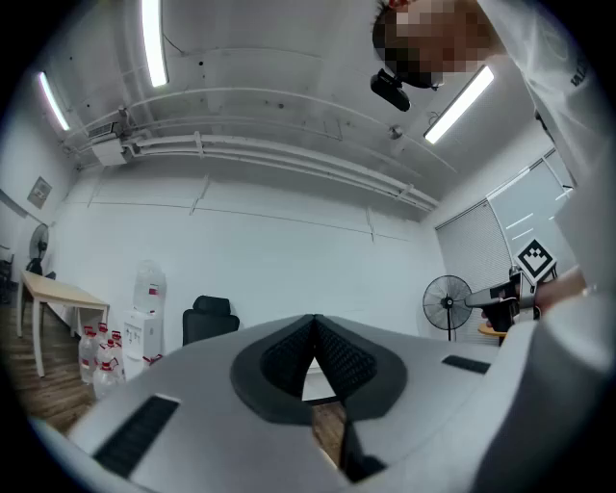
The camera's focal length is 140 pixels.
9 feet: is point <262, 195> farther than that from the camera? No
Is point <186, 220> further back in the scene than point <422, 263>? No
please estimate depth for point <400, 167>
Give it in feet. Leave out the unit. 7.1
